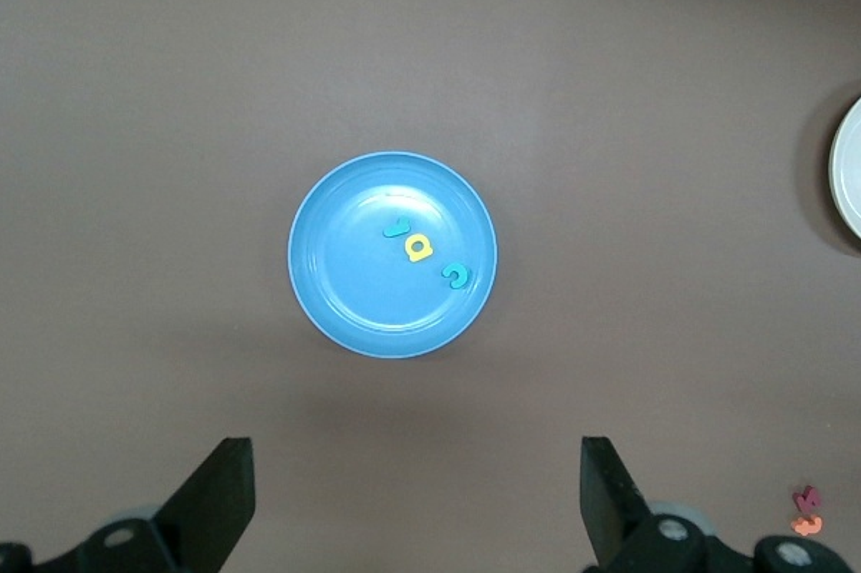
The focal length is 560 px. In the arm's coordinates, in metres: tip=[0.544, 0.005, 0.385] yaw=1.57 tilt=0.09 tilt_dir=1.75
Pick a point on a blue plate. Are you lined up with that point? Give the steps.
Blue plate: pixel (394, 245)
Where the gripper would land: (411, 273)
Gap right in the picture ~ -0.016 m
Gap up in the picture ~ 0.028 m
Picture right, in the arm's axes = (cos(yaw), sin(yaw)) = (cos(1.57), sin(1.57)) = (0.001, 1.000)
Picture up, in the arm's axes = (-sin(yaw), cos(yaw)) = (-1.000, 0.001)
Move = gap right * picture right + gap up * picture up = -0.016 * (0.001, 1.000) + 0.028 * (-1.000, 0.001) = (-0.028, -0.016) m
Goal = tip + move = (0.544, 0.005) + (-0.028, -0.016) = (0.516, -0.011) m
Length of the move = sqrt((-0.028)**2 + (-0.016)**2) = 0.032 m
Lined up (within 0.02 m)? 0.032 >= 0.02, so no
